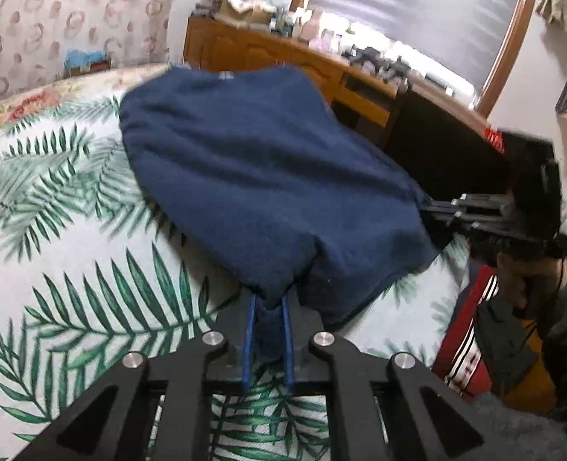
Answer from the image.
> What depth does the camera see point (308, 234) at?
roughly 14.0 cm
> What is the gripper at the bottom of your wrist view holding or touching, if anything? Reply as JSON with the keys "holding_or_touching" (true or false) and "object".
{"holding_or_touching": true, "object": "navy blue cloth"}
> What's the length of the vector from point (308, 234) to the navy blue garment located at (265, 174)?
roughly 7.8 cm
> Tell which is farther away: the navy blue garment located at (265, 174) or point (197, 330).
the navy blue garment located at (265, 174)
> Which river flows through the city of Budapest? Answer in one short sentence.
The Danube flows through Budapest.
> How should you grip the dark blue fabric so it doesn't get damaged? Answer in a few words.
Pinch gently, without yanking
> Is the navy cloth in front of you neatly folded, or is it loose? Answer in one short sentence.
It is loose and bunched up where it is gripped, not neatly folded.
> Find the distance between point (174, 326) and the camera.
roughly 13.2 cm
